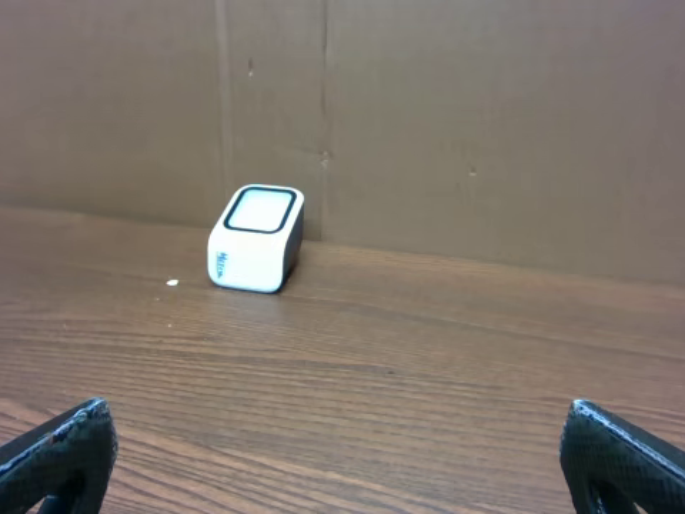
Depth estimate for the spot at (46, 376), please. It's roughly 0.381 meters from the lens.
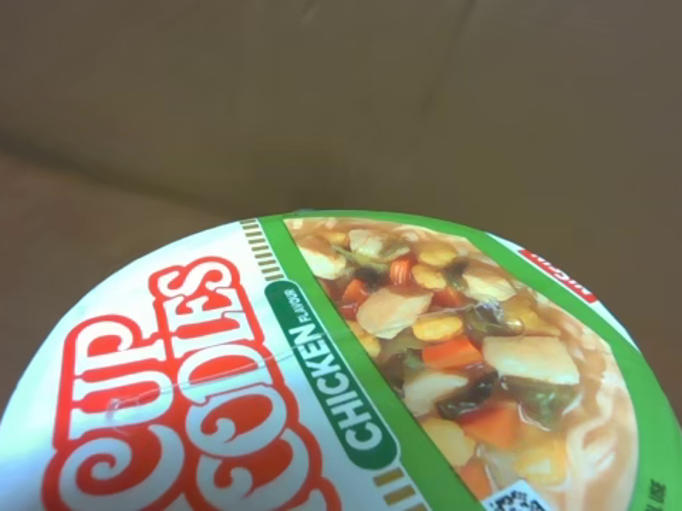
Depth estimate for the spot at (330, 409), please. It's roughly 0.077 meters from the lens.
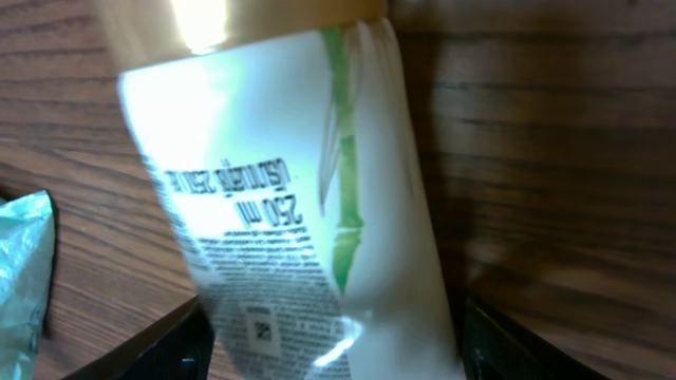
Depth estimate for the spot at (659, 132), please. It's roughly 0.068 meters from the lens.
